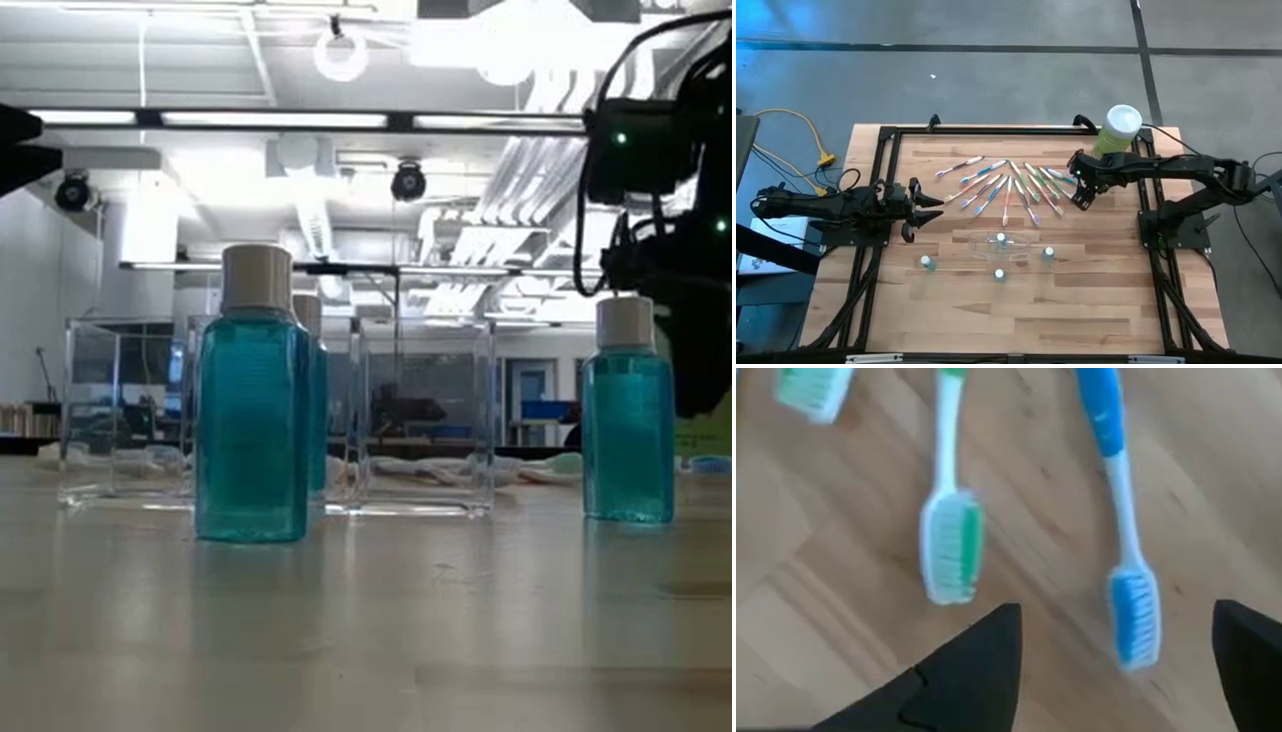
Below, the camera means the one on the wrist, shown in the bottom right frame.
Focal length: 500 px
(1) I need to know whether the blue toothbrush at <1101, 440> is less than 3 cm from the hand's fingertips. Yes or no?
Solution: no
